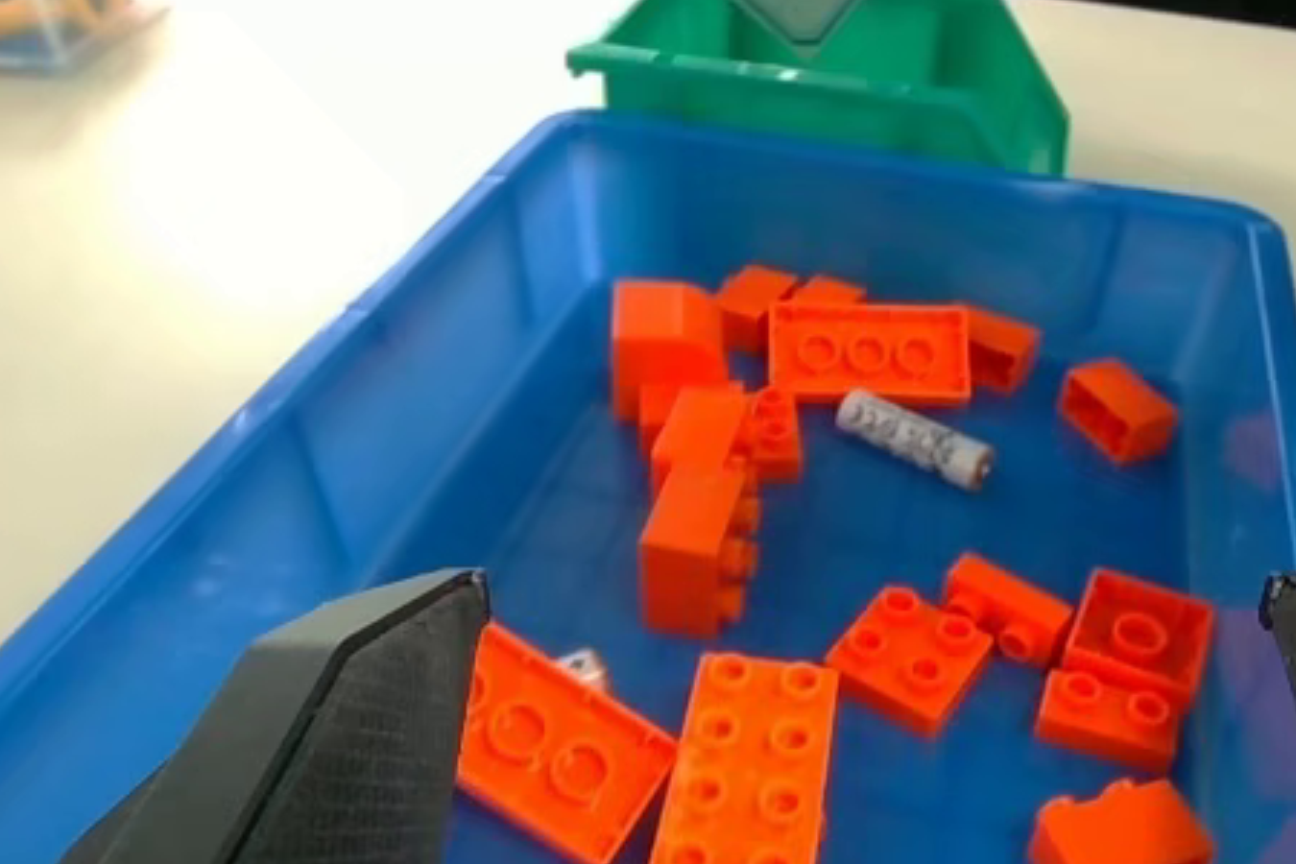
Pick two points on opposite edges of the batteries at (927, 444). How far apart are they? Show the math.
Real span: about 4.6 cm
Opposite edges: (839, 404), (988, 472)
Span in pixels = sqrt((988 - 839)^2 + (472 - 404)^2) = 164 px
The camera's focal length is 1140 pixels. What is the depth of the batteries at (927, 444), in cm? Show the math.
Distance = focal length * real span / span in pixels = 1140 * 4.6 / 164 = 32.0 cm
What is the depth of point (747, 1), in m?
0.447
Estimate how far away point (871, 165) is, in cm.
34.7
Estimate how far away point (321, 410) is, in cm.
25.1
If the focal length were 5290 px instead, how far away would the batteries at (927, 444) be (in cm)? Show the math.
Distance = focal length * real span / span in pixels = 5290 * 4.6 / 164 = 148.4 cm
